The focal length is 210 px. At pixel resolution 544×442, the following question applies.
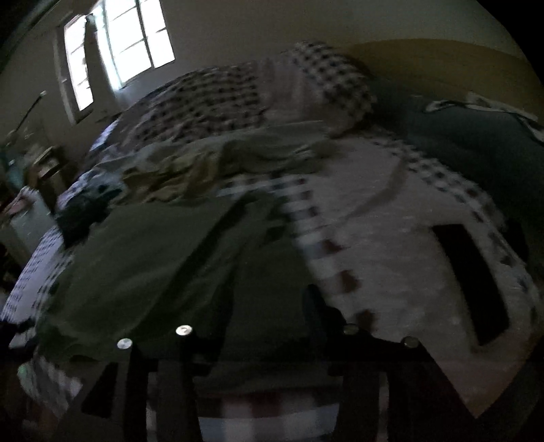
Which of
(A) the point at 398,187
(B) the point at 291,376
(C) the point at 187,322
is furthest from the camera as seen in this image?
(A) the point at 398,187

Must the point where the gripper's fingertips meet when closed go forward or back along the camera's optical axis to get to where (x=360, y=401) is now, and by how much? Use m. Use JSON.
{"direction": "back", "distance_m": 0.083}

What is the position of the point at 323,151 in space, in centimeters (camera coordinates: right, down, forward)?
(12.4, -19.2, 43.2)

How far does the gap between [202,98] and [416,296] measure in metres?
0.941

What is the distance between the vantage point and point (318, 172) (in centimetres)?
39.8

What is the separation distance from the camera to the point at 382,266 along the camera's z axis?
19.2 cm

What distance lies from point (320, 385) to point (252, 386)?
0.054 metres

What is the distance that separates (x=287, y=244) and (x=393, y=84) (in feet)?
2.839

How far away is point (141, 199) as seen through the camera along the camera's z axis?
0.398 metres

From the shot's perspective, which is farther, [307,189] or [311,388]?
[307,189]

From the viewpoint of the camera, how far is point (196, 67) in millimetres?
892

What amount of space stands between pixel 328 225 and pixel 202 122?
2.085 feet

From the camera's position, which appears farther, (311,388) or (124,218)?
(124,218)

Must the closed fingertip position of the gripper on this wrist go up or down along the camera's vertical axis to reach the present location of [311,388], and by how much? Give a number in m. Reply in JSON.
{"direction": "down", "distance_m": 0.082}

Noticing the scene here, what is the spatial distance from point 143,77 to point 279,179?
1.312 m

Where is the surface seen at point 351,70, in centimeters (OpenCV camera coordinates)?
(27.3, -54.2, 48.0)

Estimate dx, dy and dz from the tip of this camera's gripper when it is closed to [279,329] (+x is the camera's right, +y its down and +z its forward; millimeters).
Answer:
(8, 39, 28)

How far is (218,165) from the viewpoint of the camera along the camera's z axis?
446mm

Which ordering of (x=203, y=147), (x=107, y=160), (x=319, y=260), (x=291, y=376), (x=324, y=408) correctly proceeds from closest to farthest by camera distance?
(x=324, y=408) < (x=291, y=376) < (x=319, y=260) < (x=203, y=147) < (x=107, y=160)

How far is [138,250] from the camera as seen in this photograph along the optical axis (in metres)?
0.258

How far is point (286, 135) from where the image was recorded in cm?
47.4

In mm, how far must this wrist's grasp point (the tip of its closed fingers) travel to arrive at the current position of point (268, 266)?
78

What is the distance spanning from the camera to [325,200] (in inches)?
12.63

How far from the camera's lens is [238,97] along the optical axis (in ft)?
2.331

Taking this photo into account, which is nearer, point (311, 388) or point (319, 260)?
point (311, 388)

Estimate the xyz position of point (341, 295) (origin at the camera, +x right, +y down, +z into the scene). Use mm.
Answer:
(70, 56, 185)

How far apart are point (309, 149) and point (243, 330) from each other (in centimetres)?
39.0
